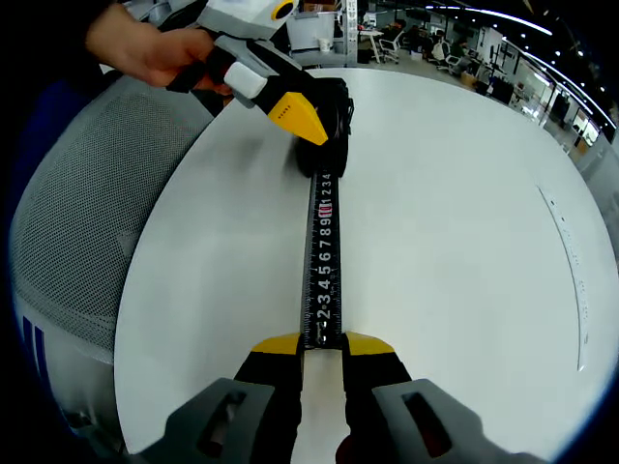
**Question:** closest to cam between the blade seen at 321,251 and the point at 347,71?
**Answer:** blade seen at 321,251

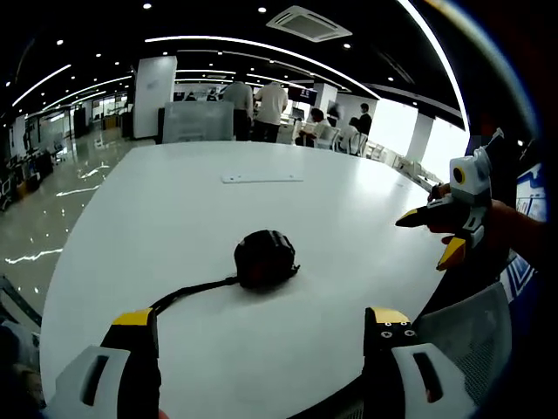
**Question:** closest to cam between the case seen at 264,259 and the point at 411,116?
**Answer:** case seen at 264,259

